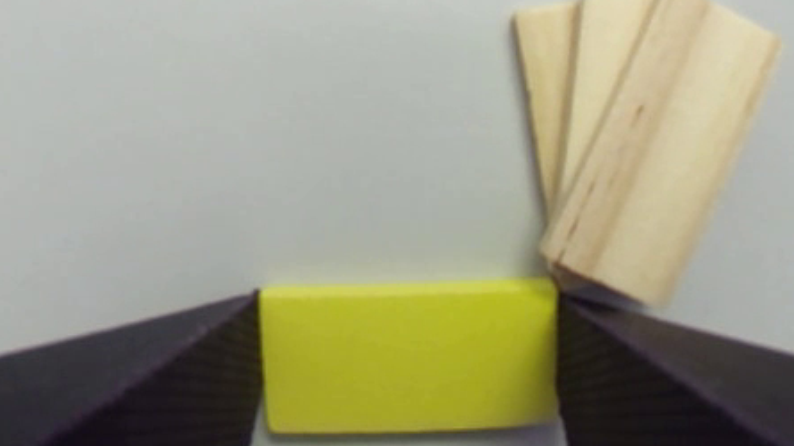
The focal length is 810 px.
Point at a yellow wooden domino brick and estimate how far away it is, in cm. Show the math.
Position in the image: (395, 355)
Edge pixels: (262, 363), (553, 353)
Apparent size = √((553 - 262)² + (363 - 353)²) = 291 px
Real size ≈ 4.2 cm
Depth = focal length · real size / apparent size = 810 · 4.2 / 291 = 11.7 cm
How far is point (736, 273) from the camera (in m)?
0.114
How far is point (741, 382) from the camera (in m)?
0.081
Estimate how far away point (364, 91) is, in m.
0.114
